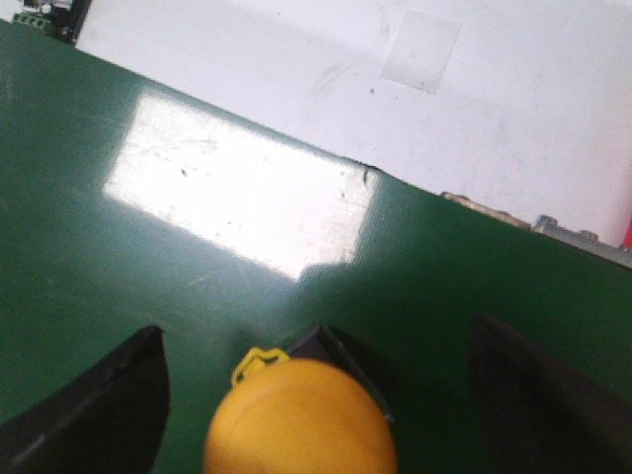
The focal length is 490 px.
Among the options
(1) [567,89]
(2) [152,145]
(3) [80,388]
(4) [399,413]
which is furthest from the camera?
(1) [567,89]

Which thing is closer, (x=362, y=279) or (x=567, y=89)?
(x=362, y=279)

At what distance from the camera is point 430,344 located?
6.57 inches

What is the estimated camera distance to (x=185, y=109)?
0.609 ft

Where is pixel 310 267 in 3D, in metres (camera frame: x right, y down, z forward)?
(-0.001, 0.015, 0.174)

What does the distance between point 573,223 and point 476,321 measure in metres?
0.159

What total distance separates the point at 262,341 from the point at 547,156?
0.170 meters

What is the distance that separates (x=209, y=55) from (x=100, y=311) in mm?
153

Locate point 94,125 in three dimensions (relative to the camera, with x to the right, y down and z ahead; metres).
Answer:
(-0.084, -0.038, 0.188)

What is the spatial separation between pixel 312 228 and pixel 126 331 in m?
0.076

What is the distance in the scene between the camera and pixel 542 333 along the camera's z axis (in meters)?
0.164

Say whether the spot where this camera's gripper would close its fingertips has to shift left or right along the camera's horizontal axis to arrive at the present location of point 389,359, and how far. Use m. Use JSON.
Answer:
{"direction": "right", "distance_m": 0.023}

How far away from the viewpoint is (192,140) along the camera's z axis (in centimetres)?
18.4

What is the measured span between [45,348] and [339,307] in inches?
4.21

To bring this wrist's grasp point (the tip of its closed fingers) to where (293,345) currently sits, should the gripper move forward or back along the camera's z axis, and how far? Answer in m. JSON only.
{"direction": "forward", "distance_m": 0.042}

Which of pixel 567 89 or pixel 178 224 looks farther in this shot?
pixel 567 89

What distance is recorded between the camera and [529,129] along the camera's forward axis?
24.7 cm

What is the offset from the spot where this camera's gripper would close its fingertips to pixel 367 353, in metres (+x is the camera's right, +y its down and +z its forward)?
(0.016, 0.012, 0.052)

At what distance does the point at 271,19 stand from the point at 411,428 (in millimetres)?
215

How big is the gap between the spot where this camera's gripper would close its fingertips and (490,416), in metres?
0.038

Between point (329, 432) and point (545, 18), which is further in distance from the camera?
point (545, 18)

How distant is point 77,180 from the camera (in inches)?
7.29

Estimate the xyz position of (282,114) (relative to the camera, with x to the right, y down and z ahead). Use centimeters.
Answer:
(-1.6, -5.9, 25.8)

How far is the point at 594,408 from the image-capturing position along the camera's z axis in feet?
0.244

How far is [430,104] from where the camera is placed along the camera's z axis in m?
0.253

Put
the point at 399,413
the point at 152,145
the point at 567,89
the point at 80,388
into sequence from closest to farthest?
the point at 80,388 < the point at 399,413 < the point at 152,145 < the point at 567,89

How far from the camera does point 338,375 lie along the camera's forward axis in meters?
0.114
